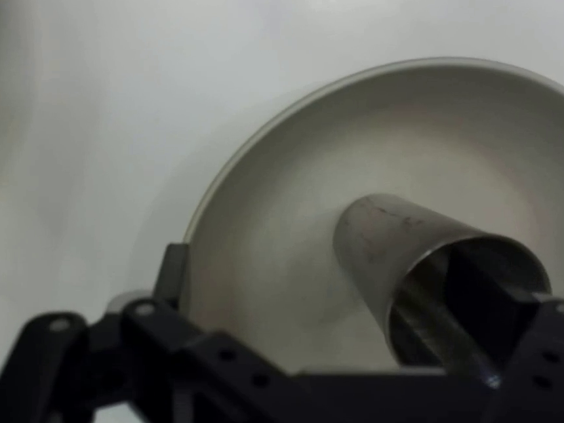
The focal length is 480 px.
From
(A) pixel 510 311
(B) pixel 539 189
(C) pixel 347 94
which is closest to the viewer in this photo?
(A) pixel 510 311

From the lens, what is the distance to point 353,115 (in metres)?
0.22

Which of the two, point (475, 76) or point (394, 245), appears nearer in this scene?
point (394, 245)

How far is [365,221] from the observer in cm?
21.5

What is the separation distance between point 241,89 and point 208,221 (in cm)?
6.6

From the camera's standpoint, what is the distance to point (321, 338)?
25.9 centimetres

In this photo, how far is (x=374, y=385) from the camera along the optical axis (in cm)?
9.5

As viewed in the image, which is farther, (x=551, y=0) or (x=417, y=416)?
(x=551, y=0)

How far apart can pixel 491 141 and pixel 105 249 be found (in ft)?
0.64

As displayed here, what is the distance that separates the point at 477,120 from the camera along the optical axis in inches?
9.12

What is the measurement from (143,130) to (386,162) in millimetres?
118

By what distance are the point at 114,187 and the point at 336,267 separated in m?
0.12

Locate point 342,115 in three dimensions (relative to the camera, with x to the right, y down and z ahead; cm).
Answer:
(2.6, -4.3, 21.8)

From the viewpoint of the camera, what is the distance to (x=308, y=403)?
7.7 cm

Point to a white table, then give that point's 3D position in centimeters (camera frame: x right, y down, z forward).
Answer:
[70, 181], at (-10.2, -1.4, 22.2)

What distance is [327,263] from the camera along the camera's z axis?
24.9 centimetres

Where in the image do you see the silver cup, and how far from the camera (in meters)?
(379, 242), 0.194 meters

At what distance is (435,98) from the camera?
0.22m

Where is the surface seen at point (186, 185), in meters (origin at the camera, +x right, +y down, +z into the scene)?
(-0.047, -0.013, 0.233)
